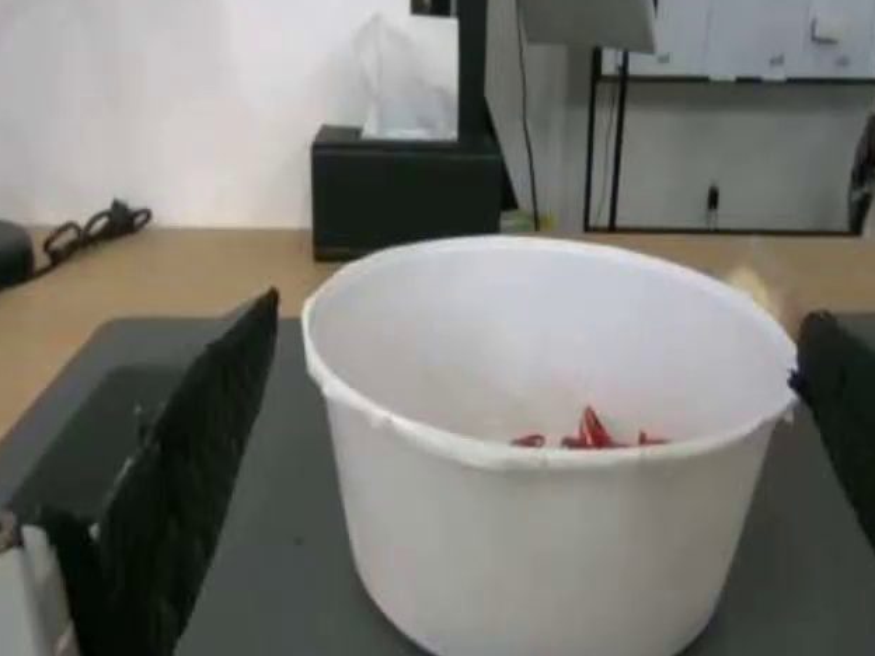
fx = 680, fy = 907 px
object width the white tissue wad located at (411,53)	99mm
